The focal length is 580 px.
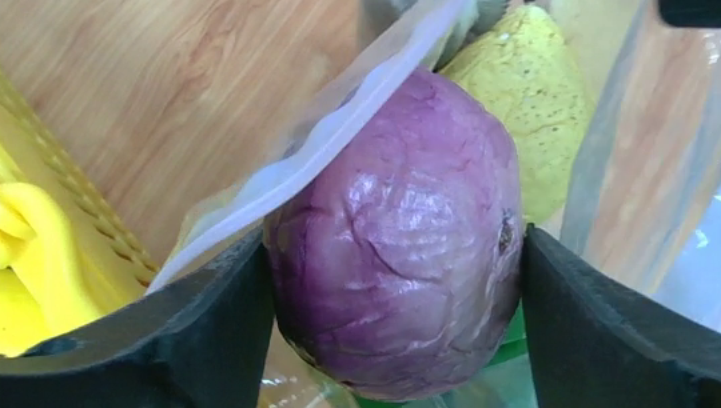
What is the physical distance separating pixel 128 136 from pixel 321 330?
33.4 cm

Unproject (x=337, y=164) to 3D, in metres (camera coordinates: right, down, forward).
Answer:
(-0.004, -0.008, 0.112)

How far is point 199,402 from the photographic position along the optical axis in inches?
3.58

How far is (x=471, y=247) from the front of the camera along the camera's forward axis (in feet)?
0.370

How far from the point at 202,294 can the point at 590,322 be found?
0.064 m

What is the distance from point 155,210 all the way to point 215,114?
0.076 metres

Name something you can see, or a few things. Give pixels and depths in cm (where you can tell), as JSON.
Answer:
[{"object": "pale pink zipper strip", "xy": [365, 100]}, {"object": "yellow pear", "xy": [532, 92]}, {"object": "purple toy vegetable", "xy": [399, 232], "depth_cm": 10.9}]

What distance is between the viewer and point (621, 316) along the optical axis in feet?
0.287

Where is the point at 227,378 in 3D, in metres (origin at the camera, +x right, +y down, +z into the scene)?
(-0.023, 0.031, 0.105)

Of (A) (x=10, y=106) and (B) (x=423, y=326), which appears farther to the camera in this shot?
(A) (x=10, y=106)

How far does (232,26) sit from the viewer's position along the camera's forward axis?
1.382ft

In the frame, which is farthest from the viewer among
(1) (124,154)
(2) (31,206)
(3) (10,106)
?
(1) (124,154)

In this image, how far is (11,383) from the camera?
0.049 m

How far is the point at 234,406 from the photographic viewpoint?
11.0cm

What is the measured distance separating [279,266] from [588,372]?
63 millimetres

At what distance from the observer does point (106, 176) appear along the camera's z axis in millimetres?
401

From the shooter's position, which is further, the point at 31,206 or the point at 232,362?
the point at 31,206

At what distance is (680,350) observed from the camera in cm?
7.3
